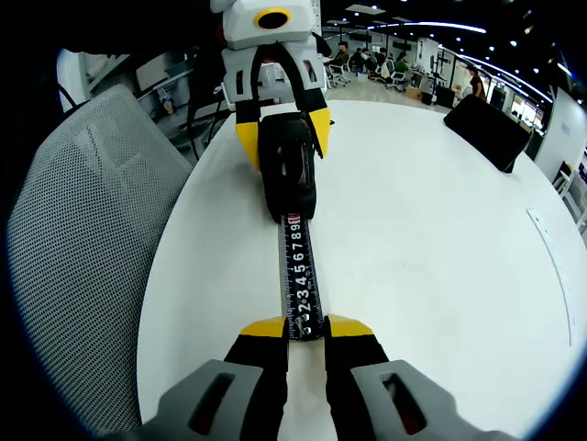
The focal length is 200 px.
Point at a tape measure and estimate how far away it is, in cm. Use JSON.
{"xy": [298, 270], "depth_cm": 13.9}
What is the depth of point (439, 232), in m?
0.16
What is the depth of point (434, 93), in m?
2.78
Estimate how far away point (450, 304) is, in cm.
11.8
